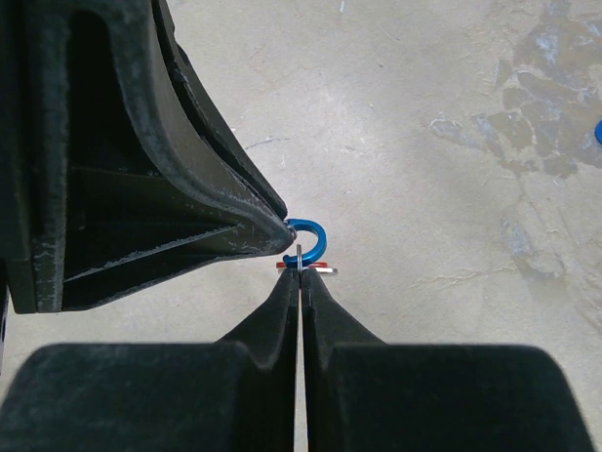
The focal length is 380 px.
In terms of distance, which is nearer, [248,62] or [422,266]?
[422,266]

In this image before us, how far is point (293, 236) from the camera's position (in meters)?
0.14

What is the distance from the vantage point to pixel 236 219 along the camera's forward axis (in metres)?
0.12

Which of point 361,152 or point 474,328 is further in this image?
point 361,152

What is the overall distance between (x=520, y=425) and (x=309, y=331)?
6.0 cm

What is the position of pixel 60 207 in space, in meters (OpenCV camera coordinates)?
(-0.039, -0.003, 0.063)

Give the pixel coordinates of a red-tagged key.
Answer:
(320,266)

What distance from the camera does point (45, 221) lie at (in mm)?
65

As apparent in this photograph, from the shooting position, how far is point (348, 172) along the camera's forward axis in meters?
0.25

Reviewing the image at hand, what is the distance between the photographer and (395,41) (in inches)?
10.27

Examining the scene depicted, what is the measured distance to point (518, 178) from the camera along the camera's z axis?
0.24m

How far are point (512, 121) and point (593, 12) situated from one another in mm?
95

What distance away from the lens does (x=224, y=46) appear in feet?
0.89

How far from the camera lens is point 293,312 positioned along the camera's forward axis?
3.88 inches

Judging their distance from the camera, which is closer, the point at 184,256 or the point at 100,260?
the point at 100,260

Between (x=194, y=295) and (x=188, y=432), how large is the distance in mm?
218

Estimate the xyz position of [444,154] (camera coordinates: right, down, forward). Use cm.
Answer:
(9.1, -4.5, 24.3)

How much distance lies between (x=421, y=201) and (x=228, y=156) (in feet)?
0.53
